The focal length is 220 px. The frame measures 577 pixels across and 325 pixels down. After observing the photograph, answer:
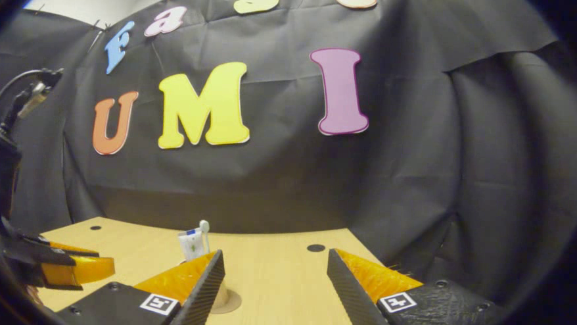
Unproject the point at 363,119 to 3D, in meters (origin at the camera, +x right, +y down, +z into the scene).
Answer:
(0.218, -0.140, 0.575)

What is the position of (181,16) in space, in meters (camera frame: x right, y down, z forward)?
(-0.501, -0.788, 0.676)

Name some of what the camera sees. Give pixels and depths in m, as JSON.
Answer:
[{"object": "coaster", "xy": [230, 301], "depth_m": 0.307}, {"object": "toothpaste tube", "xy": [190, 243], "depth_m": 0.286}]

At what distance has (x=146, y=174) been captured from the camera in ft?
2.207

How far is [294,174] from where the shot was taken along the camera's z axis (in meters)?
0.639

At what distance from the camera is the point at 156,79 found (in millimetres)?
681

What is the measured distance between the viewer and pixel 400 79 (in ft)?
1.815

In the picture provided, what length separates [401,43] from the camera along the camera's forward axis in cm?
53.9

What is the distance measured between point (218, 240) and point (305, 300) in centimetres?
41.4

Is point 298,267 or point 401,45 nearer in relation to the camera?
point 298,267

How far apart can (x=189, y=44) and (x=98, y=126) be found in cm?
64.5

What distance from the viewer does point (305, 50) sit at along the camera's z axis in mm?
607

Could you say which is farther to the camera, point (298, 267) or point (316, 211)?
point (316, 211)

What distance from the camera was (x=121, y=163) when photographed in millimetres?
682

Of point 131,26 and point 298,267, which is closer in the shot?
point 298,267

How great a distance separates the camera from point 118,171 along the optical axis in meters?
0.681

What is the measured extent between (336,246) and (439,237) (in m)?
0.392

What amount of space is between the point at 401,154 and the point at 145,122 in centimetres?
92.7
